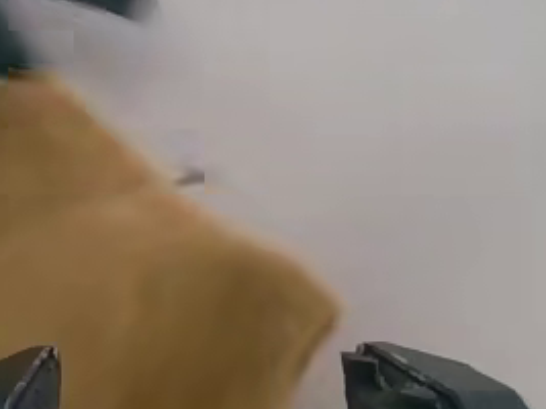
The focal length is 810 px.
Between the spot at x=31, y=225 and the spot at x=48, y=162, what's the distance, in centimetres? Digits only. 1.9
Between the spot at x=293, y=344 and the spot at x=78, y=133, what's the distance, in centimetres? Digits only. 8.0
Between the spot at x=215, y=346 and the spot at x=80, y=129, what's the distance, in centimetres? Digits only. 7.4
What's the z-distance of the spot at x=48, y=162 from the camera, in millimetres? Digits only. 179
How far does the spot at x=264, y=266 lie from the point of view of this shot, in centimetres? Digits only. 15.3
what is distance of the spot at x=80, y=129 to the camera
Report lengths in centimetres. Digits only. 18.9
